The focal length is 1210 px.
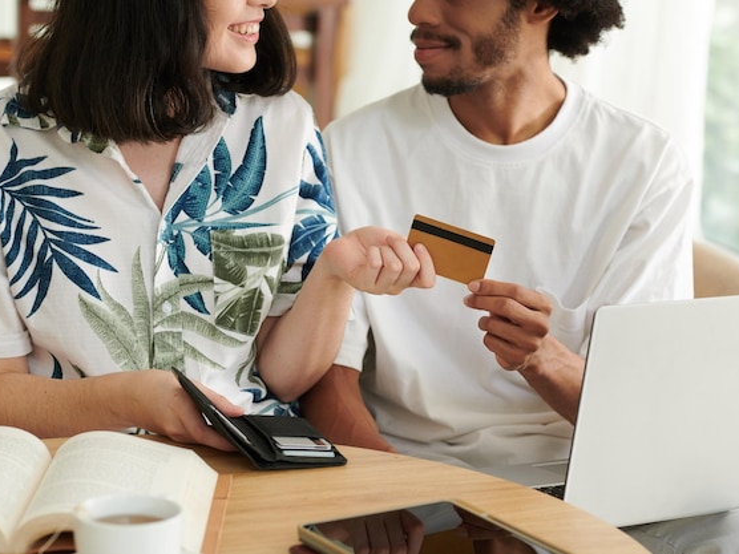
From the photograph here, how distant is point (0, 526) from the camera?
1.01m

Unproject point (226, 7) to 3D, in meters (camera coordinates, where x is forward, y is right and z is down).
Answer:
(1.58, -0.19, -0.35)

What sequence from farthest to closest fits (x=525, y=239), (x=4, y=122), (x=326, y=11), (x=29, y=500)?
(x=326, y=11) > (x=525, y=239) > (x=4, y=122) > (x=29, y=500)

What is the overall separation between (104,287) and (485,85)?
0.72m

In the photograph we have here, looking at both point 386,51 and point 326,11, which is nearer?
point 386,51

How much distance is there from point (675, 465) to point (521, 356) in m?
0.31

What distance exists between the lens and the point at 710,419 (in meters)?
1.40

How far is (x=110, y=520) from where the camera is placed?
91 centimetres

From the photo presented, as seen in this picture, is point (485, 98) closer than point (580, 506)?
No

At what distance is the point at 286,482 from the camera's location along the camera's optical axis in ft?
4.05

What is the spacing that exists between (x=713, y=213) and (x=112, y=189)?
281cm

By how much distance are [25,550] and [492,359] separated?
3.21 feet

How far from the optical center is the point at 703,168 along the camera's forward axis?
398 centimetres

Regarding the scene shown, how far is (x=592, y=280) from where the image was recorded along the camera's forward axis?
6.14ft

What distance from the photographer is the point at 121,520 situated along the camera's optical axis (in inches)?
35.8

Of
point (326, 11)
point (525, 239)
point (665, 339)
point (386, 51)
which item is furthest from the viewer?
point (326, 11)

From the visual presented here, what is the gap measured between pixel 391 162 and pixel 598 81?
1.63 meters

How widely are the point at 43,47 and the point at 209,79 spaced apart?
226mm

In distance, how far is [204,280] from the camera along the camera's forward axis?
5.35 ft

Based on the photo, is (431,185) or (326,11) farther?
(326,11)

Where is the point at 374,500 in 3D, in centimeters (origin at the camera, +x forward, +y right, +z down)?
(120, 0, 22)

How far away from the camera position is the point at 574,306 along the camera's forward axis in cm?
188

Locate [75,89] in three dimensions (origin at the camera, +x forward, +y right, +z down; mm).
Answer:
(1567, -381, -243)
